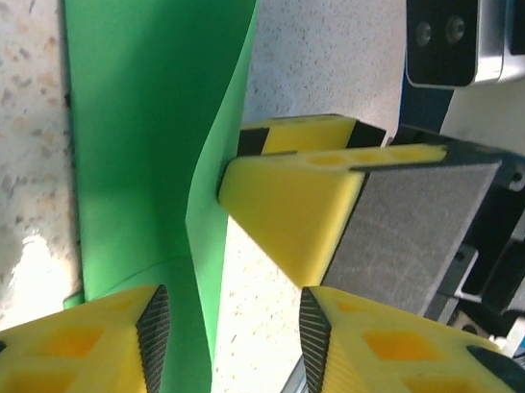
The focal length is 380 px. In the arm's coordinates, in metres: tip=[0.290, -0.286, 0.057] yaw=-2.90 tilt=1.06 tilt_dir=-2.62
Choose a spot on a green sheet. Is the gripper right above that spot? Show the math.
Green sheet: at (159, 32)
Going straight down, the gripper lands at: (110, 260)
Error right in the picture ≈ 0.025 m
Error up in the picture ≈ 0.070 m
Picture right, in the arm's axes = (cos(yaw), sin(yaw)) = (cos(-2.90), sin(-2.90)) = (-0.971, -0.239)
Picture up, in the arm's axes = (-sin(yaw), cos(yaw)) = (0.239, -0.971)
Move = error right · picture right + error up · picture up = 0.025 · (-0.971, -0.239) + 0.070 · (0.239, -0.971) = (-0.008, -0.074) m
New position = tip + move = (0.290, -0.286) + (-0.008, -0.074) = (0.282, -0.360) m
Distance to move = √((-0.008)² + (-0.074)²) = 0.074 m
Lined up (within 0.02 m)? 0.074 ≥ 0.02, so no
